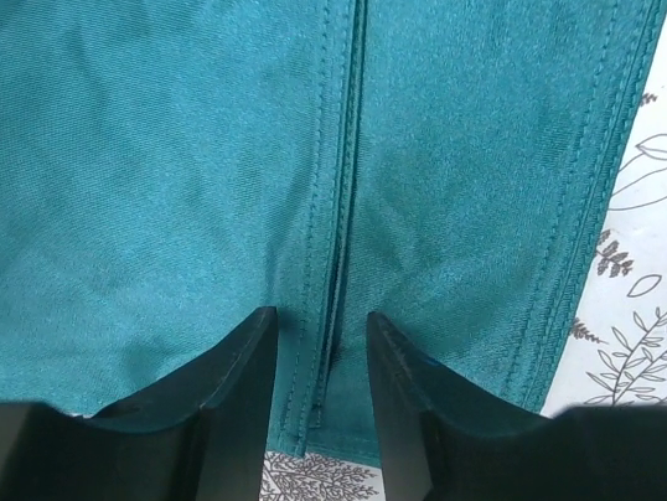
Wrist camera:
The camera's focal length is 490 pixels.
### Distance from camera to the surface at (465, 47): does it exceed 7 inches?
no

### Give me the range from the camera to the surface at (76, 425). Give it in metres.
about 0.032 metres

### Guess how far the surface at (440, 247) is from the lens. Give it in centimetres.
about 13.8 centimetres

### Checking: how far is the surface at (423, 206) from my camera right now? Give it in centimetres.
about 13.6 centimetres

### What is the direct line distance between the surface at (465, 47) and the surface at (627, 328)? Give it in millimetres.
about 91 millimetres

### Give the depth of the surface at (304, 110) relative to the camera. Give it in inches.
about 5.2 inches

